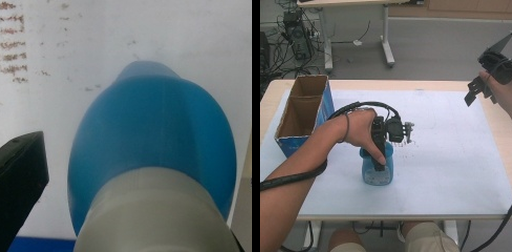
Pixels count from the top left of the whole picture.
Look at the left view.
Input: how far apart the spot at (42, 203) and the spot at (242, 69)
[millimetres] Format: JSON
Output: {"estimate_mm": 258}
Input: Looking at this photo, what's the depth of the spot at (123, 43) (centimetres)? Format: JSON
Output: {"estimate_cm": 21.8}
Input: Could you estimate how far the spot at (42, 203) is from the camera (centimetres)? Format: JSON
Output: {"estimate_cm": 26.2}
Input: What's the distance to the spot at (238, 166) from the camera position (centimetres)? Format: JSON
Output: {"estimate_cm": 24.6}
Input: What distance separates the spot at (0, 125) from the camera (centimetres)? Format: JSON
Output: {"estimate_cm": 24.0}
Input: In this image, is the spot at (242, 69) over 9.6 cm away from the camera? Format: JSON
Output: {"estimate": true}
